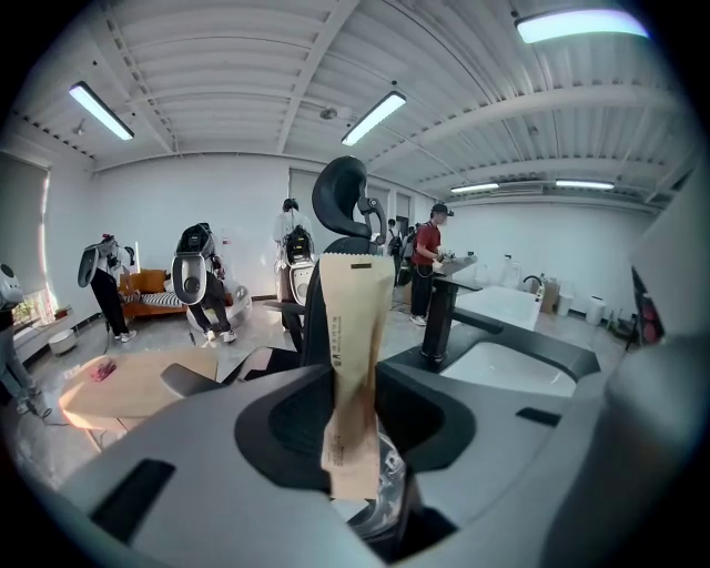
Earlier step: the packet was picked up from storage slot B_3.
- Is the distance from the camera to point (424, 158) greater than the distance to the spot at (353, 356)? Reply YES or NO.
- YES
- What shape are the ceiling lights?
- They are long, narrow rectangles.
- distance from point (252, 166) to the spot at (353, 356)? A rough figure will do. Use a full sentence.
- Point (252, 166) and the spot at (353, 356) are 357 cm apart.
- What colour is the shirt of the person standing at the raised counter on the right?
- Dark red
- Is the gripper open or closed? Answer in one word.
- Closed
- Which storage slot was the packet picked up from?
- The packet was picked up from storage slot B_3.
- Camera distance of point (452, 227)? A rough figure will do. Use a full sentence.
- Looking through the camera, point (452, 227) is about 442 cm away.
